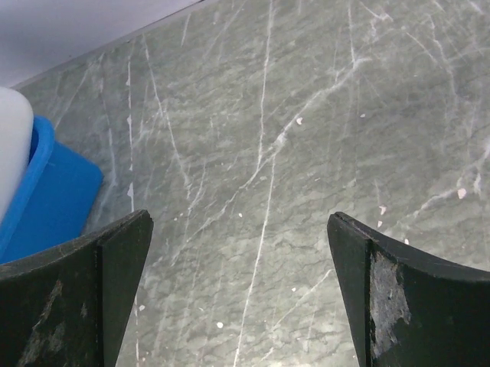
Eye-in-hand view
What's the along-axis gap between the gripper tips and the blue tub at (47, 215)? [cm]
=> 12.3 centimeters
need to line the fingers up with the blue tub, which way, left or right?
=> left
